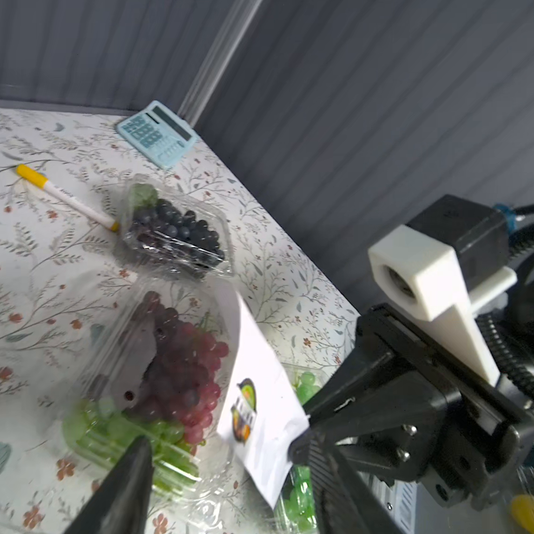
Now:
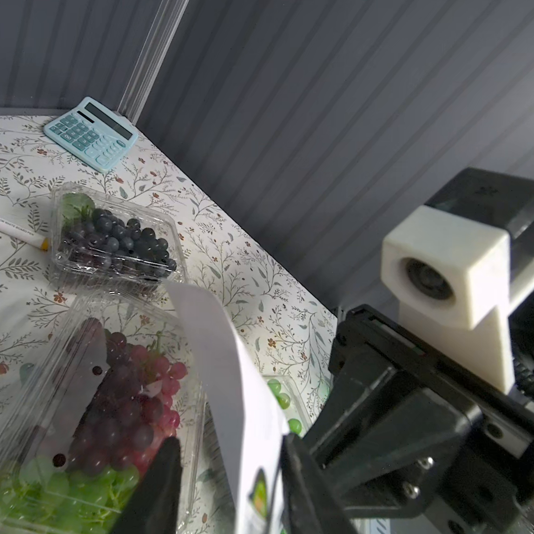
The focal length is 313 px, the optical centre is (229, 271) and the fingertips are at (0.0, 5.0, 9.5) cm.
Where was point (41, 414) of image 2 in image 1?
[110, 366]
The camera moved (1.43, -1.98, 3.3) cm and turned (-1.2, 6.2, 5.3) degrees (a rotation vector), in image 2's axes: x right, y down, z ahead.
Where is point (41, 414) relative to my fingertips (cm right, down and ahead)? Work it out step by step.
Match in image 1: (110, 366)
Lens distortion: small
Without the rotation = (110, 366) rotated by (1.2, -6.2, -5.3) degrees = (80, 376)
Parallax in x = 80 - 41 = 39 px
Pixels from centre = 80 - 229 = -149 px
Depth = (focal length * move right - pixels from centre * move ahead) / parallax = (313 * 1.43 - (-149) * 3.3) / 39 = (447.59 - (-491.7)) / 39 = 939.29 / 39 = 24.1 cm
Right of the camera ≈ -14.5 cm
Down from the camera ≈ 10.3 cm
Offset = (right, down, depth) - fingertips = (-14.5, 10.3, 24.1) - (0.0, 5.0, 9.5) = (-14.5, 5.3, 14.6) cm
Is that point where the fingertips would close? no
